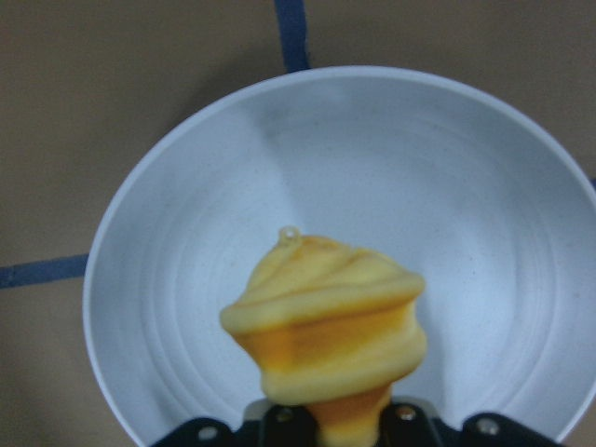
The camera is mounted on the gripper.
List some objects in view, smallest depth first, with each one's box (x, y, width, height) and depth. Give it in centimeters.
- blue tape strip: [275, 0, 35, 73]; 15.3 cm
- white bowl: [84, 67, 512, 378]; 17.0 cm
- blue tape strip: [0, 254, 88, 35]; 18.9 cm

